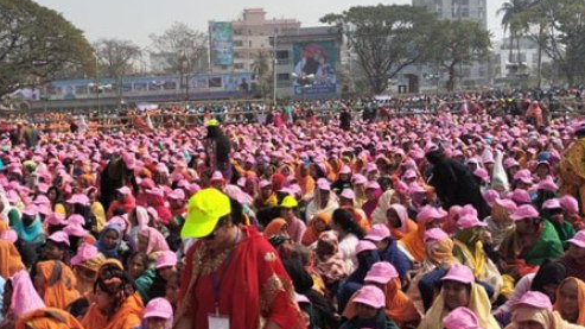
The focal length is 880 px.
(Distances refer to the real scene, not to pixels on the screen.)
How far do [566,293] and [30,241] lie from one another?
461 centimetres

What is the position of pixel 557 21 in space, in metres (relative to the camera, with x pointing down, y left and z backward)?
(-7.86, -14.56, -49.13)

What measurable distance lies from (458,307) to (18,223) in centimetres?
472

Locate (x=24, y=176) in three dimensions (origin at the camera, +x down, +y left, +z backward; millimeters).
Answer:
(176, 3915, -12651)

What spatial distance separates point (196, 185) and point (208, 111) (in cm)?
1919

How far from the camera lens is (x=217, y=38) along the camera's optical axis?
234 feet

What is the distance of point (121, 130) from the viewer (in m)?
23.9

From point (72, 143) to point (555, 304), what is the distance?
15.1 metres

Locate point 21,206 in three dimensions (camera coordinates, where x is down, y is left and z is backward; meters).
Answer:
(0.42, 2.73, -8.77)

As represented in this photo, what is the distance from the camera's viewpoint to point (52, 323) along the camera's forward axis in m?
4.04

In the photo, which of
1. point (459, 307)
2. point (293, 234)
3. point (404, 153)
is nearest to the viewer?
point (459, 307)

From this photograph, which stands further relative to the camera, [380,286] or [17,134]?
[17,134]

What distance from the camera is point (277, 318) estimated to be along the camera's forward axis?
310cm

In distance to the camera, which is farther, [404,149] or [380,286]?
[404,149]

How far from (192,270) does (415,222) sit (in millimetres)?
4363

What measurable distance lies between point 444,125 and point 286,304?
16.4 m

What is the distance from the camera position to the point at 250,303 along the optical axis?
308 cm

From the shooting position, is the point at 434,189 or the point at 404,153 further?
the point at 404,153

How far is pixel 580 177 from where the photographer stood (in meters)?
7.76

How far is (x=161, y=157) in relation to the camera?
14233 millimetres

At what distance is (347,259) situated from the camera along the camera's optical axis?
5.93 m

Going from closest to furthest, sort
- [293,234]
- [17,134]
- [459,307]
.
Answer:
[459,307], [293,234], [17,134]

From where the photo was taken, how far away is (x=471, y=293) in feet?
14.4
